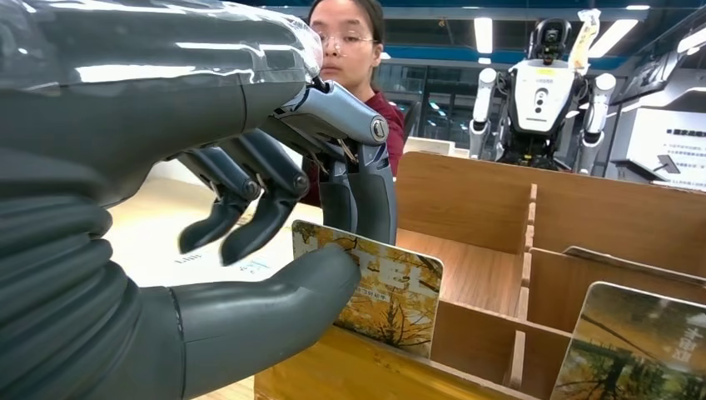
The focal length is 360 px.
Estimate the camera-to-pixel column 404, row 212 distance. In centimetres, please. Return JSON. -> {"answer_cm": 27.3}
